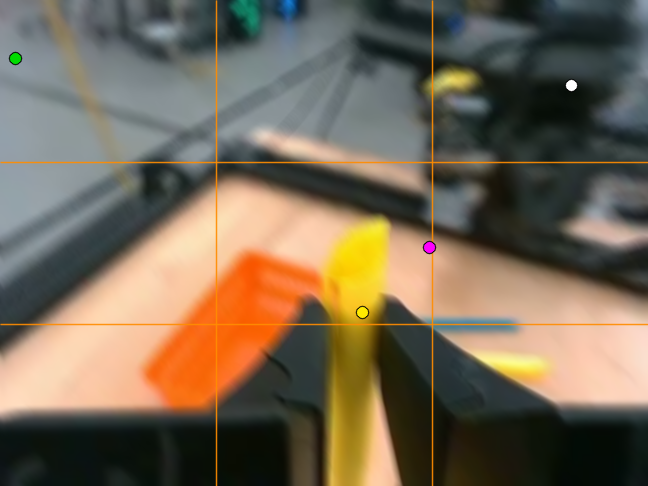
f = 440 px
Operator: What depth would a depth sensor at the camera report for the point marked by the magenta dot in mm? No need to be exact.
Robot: roughly 529 mm
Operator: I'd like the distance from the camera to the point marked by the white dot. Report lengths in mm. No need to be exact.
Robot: roughly 318 mm
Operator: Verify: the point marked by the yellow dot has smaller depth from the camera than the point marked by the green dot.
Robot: yes
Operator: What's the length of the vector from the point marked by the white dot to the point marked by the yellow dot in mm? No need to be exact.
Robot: roughly 306 mm
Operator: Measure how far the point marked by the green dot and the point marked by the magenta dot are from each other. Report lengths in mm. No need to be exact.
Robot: roughly 4081 mm
